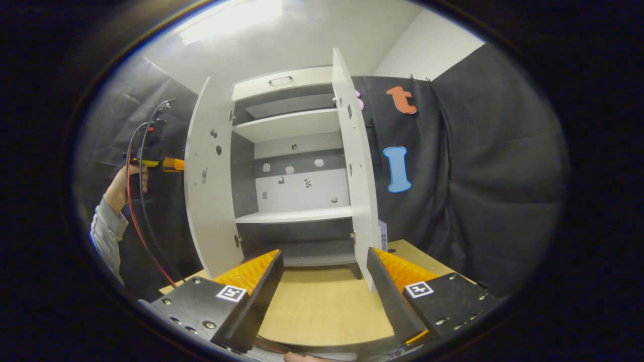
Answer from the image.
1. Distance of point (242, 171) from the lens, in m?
0.694 metres
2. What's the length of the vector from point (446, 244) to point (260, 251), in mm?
1195 millimetres
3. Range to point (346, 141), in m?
0.467 metres
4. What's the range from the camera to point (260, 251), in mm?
696 millimetres
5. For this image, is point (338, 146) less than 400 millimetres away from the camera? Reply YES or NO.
NO
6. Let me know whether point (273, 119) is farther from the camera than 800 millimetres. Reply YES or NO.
NO
